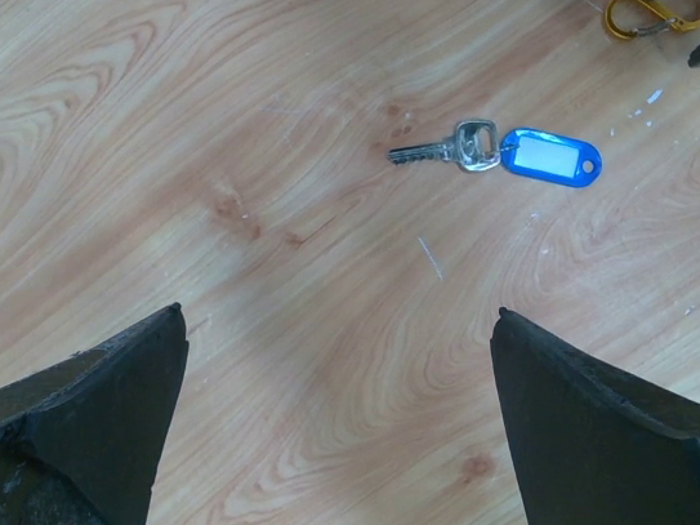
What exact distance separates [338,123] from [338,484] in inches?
6.94

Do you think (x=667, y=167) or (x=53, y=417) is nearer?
(x=53, y=417)

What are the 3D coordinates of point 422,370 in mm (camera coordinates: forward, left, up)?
(272, -35, -52)

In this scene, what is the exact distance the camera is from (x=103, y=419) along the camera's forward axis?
96mm

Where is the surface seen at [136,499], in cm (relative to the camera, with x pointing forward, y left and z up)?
(11.3, 4.4, -4.8)

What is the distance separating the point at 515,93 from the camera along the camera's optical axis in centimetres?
26.7

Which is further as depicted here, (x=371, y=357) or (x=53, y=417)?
(x=371, y=357)

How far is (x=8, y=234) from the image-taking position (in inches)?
10.74

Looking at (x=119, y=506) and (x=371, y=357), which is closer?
(x=119, y=506)

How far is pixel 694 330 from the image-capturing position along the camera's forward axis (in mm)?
269

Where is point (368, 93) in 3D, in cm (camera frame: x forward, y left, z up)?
(26.8, -0.8, 8.2)

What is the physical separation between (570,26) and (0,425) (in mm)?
280

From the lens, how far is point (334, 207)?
0.886 ft

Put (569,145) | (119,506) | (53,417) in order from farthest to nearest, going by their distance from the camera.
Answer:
(569,145), (119,506), (53,417)

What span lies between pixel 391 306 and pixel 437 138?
8.4cm

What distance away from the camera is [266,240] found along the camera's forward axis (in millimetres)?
271

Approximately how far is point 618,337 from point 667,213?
64mm

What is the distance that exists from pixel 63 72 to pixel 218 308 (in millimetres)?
139

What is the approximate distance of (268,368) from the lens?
0.27 meters

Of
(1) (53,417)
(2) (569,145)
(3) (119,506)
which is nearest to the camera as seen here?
(1) (53,417)

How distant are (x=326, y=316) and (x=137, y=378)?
0.537ft

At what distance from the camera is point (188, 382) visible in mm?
274

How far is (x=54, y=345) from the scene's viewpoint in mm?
274
